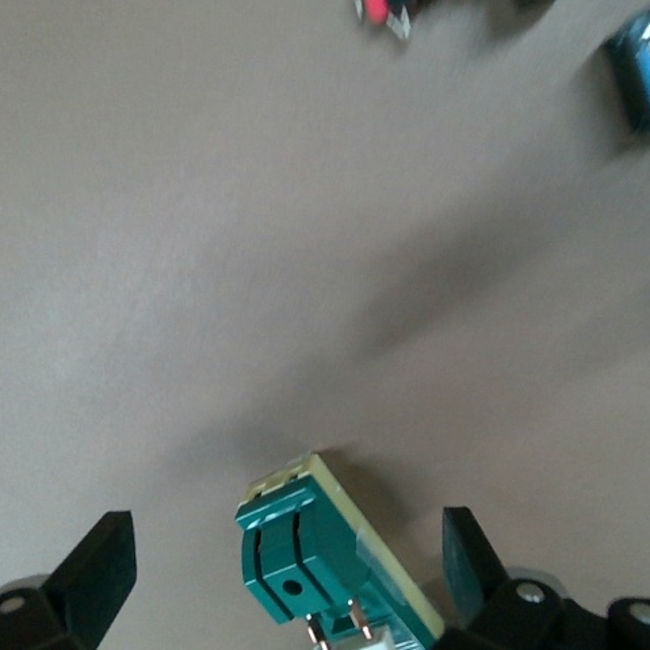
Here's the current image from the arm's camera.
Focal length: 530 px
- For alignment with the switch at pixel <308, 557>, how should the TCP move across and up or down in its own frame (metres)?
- Right: 0.005 m and down: 0.040 m.
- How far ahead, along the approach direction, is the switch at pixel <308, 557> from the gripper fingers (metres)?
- About 0.045 m.
